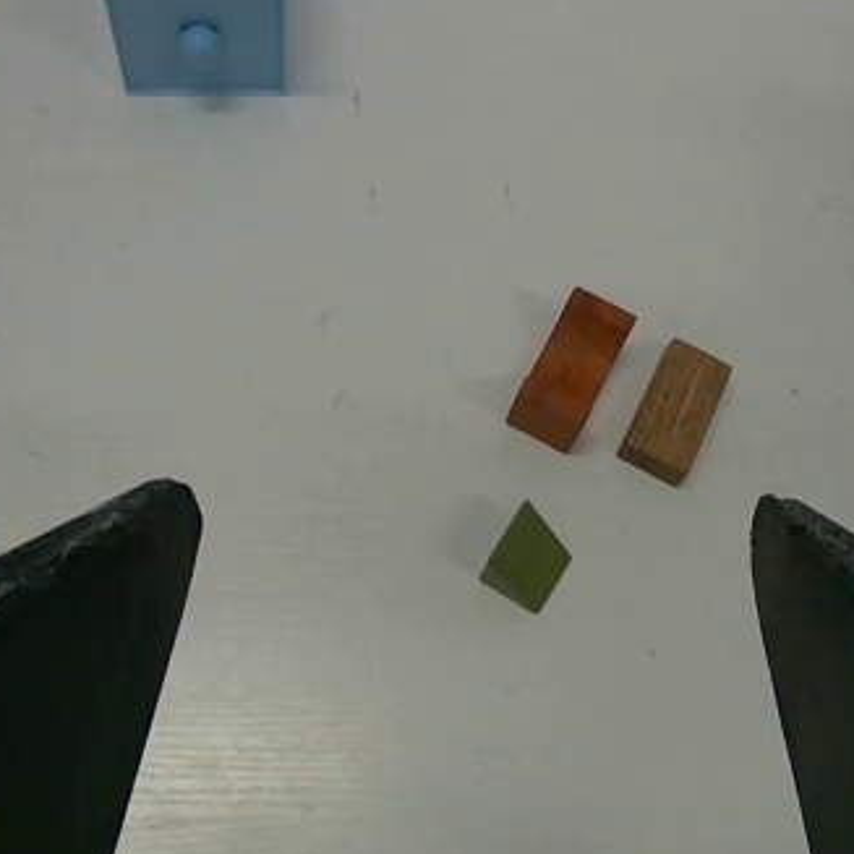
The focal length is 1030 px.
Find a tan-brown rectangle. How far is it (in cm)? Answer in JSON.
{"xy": [675, 413], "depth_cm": 43.6}
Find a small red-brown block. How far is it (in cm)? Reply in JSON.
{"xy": [565, 382], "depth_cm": 43.1}
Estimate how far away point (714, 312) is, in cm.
47.9
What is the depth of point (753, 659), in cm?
41.1
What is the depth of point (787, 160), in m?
0.527
